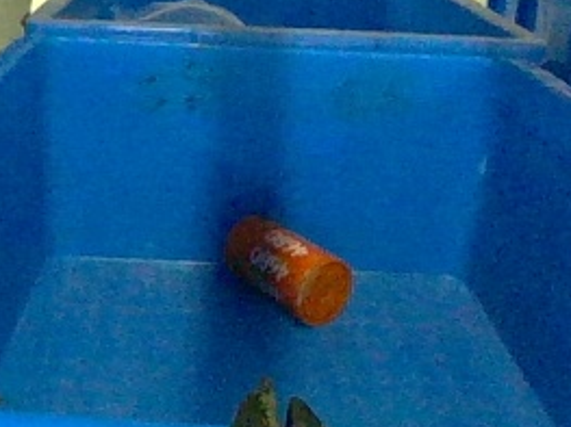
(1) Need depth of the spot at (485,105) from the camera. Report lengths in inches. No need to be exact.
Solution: Maybe 23 inches.
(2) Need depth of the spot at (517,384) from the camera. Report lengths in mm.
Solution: Close to 507 millimetres.
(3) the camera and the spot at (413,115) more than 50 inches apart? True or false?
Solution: false
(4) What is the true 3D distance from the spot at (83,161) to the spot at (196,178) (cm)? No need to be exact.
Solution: That's roughly 8 centimetres.
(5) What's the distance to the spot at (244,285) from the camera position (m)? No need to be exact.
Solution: Approximately 0.58 metres.
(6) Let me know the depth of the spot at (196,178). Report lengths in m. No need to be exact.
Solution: Roughly 0.59 metres.
